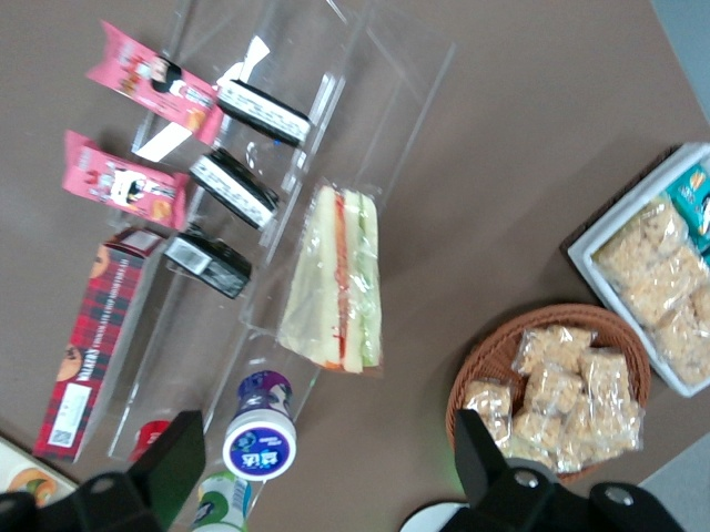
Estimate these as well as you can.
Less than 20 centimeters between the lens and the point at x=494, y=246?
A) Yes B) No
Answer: B
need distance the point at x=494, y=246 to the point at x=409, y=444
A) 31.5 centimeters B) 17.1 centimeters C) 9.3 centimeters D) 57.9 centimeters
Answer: A
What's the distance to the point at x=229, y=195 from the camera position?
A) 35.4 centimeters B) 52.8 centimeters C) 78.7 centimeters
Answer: A
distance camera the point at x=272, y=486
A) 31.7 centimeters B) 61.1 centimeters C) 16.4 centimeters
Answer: B
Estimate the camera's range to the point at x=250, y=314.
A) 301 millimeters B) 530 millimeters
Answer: B
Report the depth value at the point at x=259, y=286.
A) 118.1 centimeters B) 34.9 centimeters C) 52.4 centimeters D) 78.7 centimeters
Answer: C
